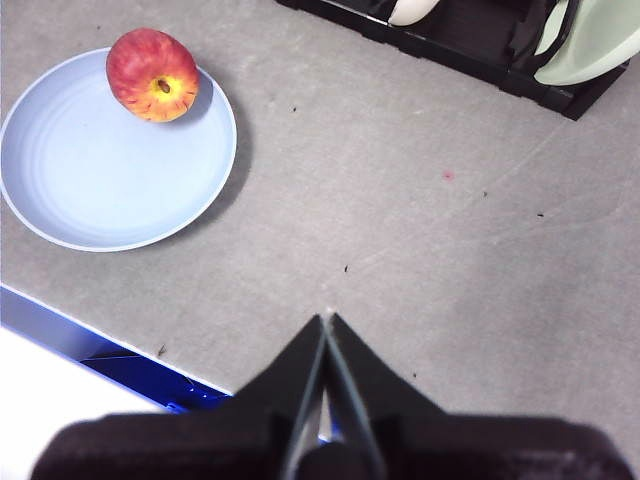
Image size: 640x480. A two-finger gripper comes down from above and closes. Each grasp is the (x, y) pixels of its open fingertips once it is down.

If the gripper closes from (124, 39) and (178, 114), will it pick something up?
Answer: Yes

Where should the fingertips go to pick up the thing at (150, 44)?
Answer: [[106, 97], [199, 56]]

